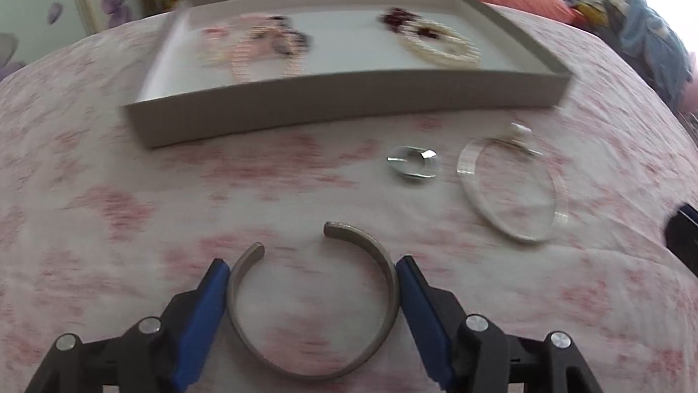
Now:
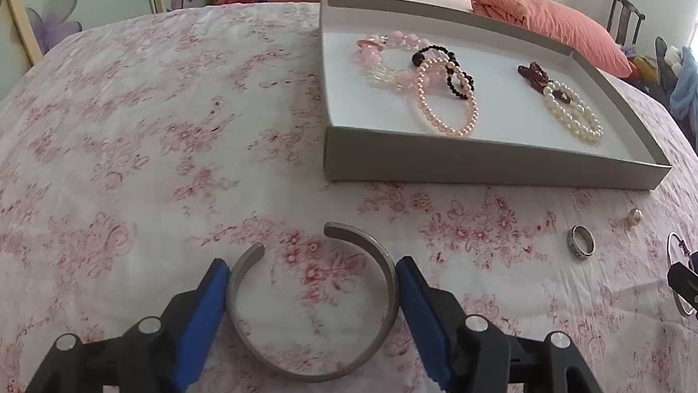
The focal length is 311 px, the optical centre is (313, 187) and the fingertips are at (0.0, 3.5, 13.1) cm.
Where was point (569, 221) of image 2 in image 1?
[402, 145]
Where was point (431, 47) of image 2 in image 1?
[269, 18]
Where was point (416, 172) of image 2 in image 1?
[209, 125]
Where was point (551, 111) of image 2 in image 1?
[409, 48]
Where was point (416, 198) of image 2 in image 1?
[211, 149]
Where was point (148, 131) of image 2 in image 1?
[44, 143]
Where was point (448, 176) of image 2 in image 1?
[243, 124]
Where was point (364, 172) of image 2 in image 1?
[167, 136]
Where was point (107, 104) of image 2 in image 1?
[24, 129]
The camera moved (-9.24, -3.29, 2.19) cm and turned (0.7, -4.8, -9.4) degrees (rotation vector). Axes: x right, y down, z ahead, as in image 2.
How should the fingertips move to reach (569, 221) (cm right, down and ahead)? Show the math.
In image 1: (402, 145)
Lens distortion: too large to triangulate
Depth ≈ 14.2 cm
Right of the camera ≈ 15.7 cm
Down from the camera ≈ 2.1 cm
From the fingertips = (right, down, depth) − fingertips = (15.7, 2.1, 14.2) − (0.0, 3.5, 13.1) = (15.7, -1.4, 1.1) cm
Between the fingers? no
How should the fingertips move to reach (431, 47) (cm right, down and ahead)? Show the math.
In image 1: (269, 18)
Lens distortion: too large to triangulate
Depth ≈ 23.2 cm
Right of the camera ≈ 10.1 cm
Down from the camera ≈ -12.0 cm
From the fingertips = (right, down, depth) − fingertips = (10.1, -12.0, 23.2) − (0.0, 3.5, 13.1) = (10.1, -15.5, 10.1) cm
Between the fingers? no
